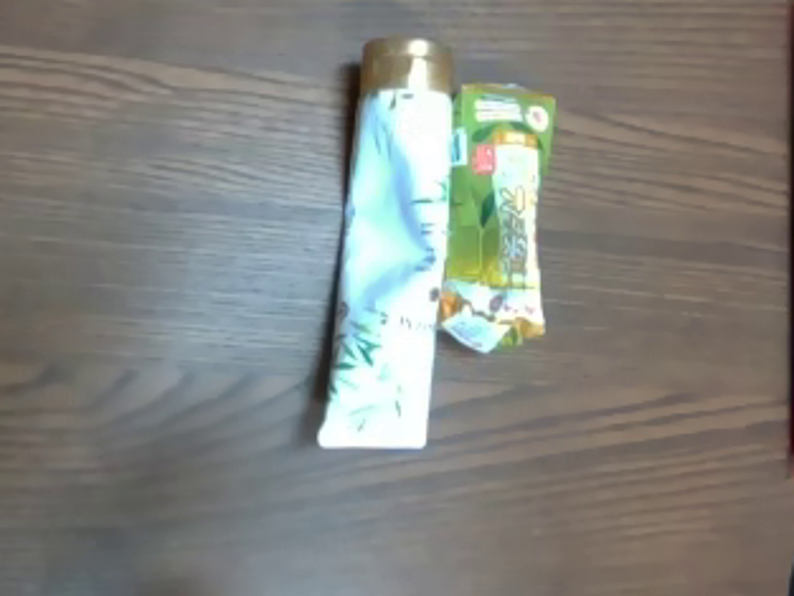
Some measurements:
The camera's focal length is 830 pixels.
The longest visible dimension of the green packet near column 501, row 112 is 0.139 m.
The span of the green packet near column 501, row 112 from edge to edge is 0.042 m.
